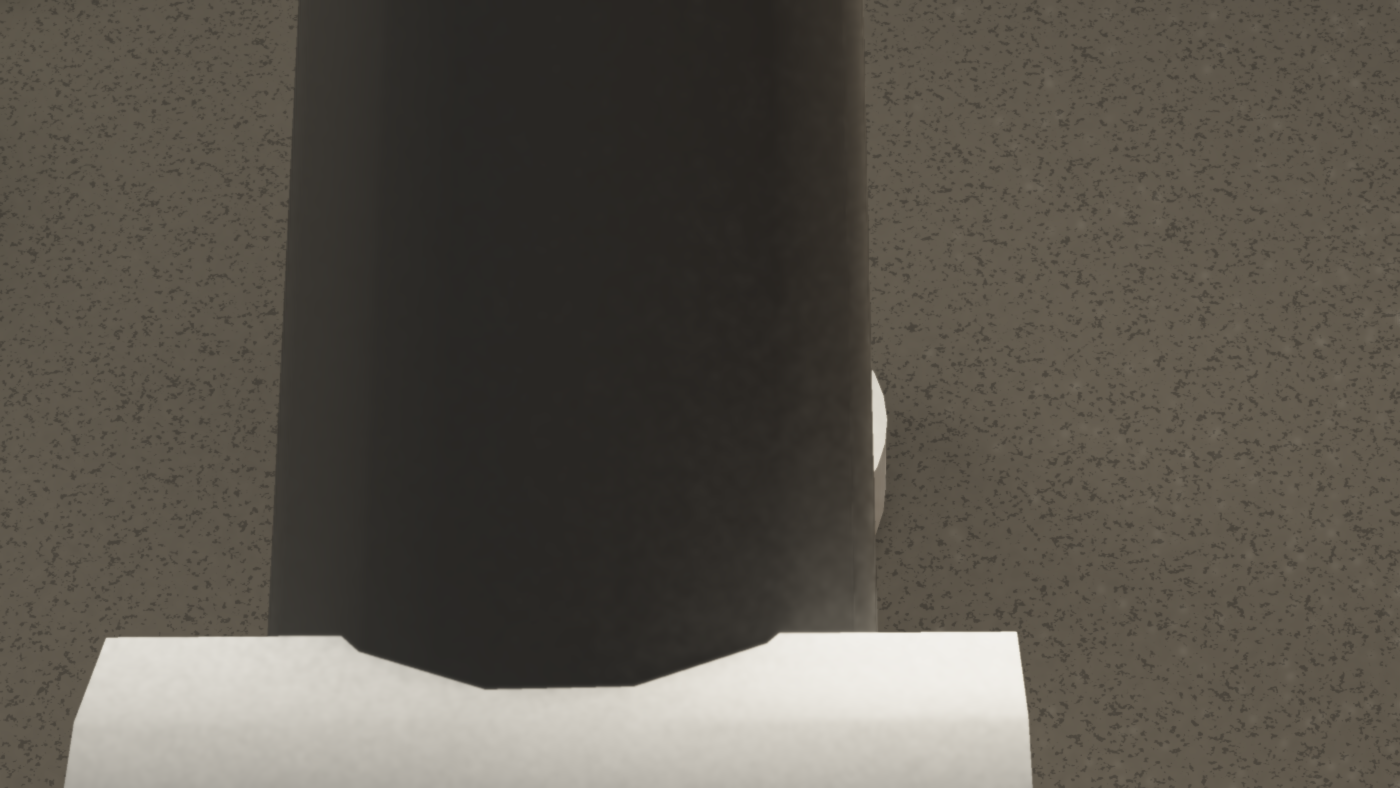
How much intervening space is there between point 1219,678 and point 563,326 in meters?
0.660

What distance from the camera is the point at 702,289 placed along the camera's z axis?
331 mm

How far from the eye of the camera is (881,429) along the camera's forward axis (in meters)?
0.981

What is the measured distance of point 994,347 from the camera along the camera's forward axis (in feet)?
3.424

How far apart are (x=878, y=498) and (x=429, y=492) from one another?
669mm

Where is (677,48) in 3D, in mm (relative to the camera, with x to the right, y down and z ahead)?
(-2, -31, 339)

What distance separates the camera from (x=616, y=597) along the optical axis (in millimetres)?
316

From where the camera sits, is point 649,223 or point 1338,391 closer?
point 649,223

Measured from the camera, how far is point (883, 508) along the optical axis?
99.9 cm

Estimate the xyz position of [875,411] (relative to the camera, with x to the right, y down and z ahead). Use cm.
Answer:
(4.6, 0.5, 98.3)

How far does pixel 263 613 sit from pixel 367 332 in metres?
0.663

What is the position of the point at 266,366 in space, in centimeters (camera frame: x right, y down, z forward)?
(-12.0, -0.8, 104.5)

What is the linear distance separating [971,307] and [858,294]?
70.6 cm

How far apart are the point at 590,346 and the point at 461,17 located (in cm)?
3.6

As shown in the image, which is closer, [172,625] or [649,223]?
[649,223]

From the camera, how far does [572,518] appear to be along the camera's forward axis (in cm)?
31.9

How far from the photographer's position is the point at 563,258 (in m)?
0.329

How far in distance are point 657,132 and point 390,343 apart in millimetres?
30

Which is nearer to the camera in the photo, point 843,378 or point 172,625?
point 843,378

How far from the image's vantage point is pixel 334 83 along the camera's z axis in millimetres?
349

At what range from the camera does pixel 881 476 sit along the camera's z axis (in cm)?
98.5
